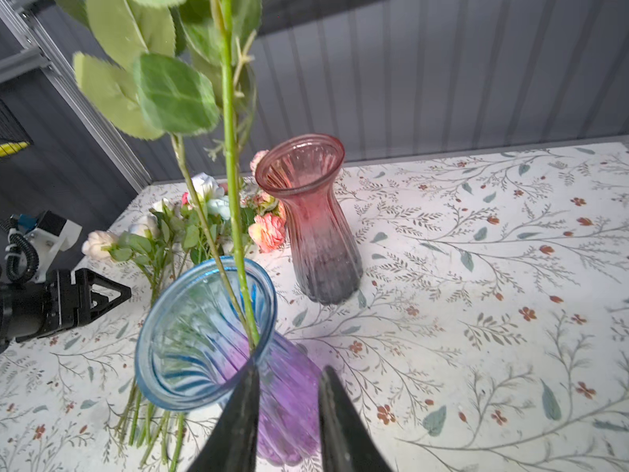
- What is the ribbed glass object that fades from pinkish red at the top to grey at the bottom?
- A glass vase
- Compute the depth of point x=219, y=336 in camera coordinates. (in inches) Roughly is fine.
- It's roughly 8in from the lens.
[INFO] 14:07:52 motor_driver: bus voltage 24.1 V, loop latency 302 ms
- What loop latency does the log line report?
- The log line reports a loop latency of 302 ms.
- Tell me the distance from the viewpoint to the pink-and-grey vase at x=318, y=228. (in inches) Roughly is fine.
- Around 12in.
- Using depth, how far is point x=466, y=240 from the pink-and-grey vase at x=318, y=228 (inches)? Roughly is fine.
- It comes to 10in.
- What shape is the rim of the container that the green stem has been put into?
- The rim is round.
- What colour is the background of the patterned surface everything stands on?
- White or off-white
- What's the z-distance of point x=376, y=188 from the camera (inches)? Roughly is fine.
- 22in, roughly.
